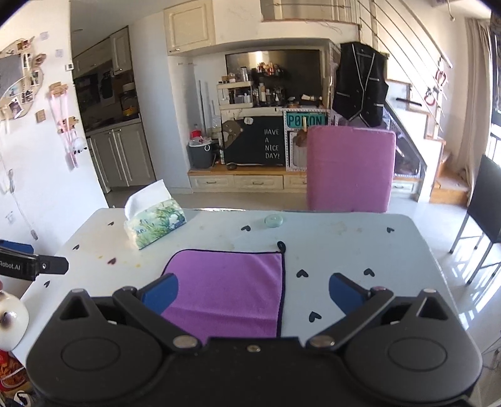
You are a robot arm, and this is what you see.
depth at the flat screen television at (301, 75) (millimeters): 1993
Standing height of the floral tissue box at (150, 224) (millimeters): 74
